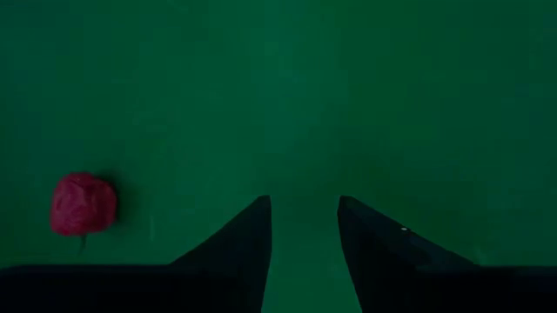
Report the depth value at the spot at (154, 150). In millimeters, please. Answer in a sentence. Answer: The distance between the lens and the spot at (154, 150) is 169 mm.
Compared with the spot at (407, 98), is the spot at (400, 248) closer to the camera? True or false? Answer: true
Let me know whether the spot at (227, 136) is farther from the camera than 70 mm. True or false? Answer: true
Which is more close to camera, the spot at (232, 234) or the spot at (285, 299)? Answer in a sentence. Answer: In the comparison between the spot at (232, 234) and the spot at (285, 299), the closer to the camera is the spot at (232, 234).
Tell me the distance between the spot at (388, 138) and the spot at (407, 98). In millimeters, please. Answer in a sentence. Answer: Measured point to point, the spot at (388, 138) and the spot at (407, 98) are 21 mm apart.
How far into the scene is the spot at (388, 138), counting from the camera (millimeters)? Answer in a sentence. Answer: By my estimate, the spot at (388, 138) is 138 mm from the camera.
